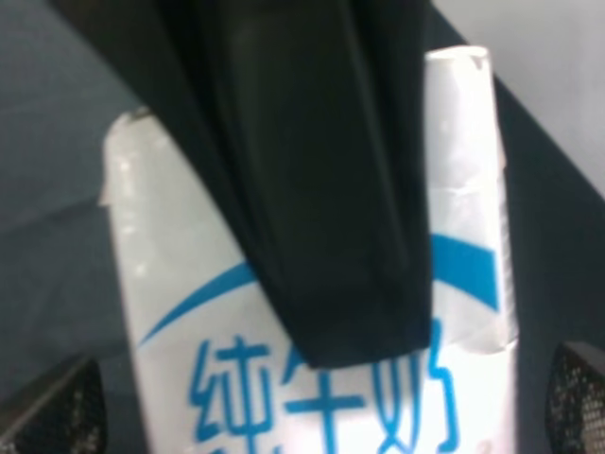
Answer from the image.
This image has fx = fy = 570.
How far from the camera would you say the spot at (95, 313) is (centimetres)? Number only.
38.7
How far off is the spot at (585, 336) from whoever took this picture (centimetres)? Number only.
47.0
Where along the depth axis is the spot at (68, 208), counting from the camera (centimetres)? Number only.
41.7
What's the difference between how far the spot at (577, 60) is and how far the spot at (63, 186) is from the camera (centimetres)? Number only.
11.1
What distance separates the spot at (580, 269) from the camera (centimetres)? Number only.
49.9
Depth reading at the spot at (21, 314) (centimetres)? Number only.
37.6
